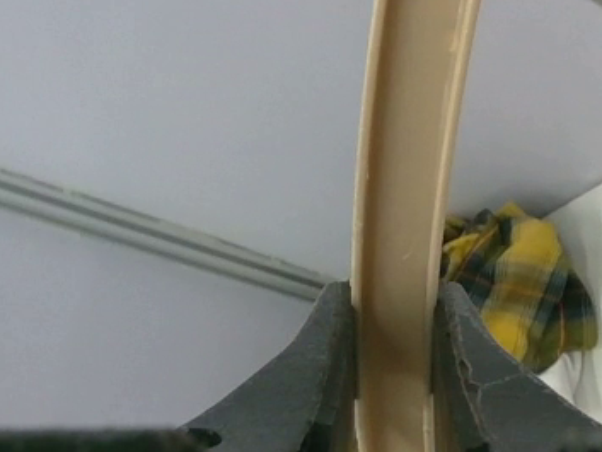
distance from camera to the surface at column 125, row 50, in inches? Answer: 25.5
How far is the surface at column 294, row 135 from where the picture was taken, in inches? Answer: 28.0
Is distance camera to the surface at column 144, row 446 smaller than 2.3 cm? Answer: No.
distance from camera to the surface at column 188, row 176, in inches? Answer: 31.7
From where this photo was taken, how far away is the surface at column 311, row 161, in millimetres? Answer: 745
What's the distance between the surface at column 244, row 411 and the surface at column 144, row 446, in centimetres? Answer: 5.0
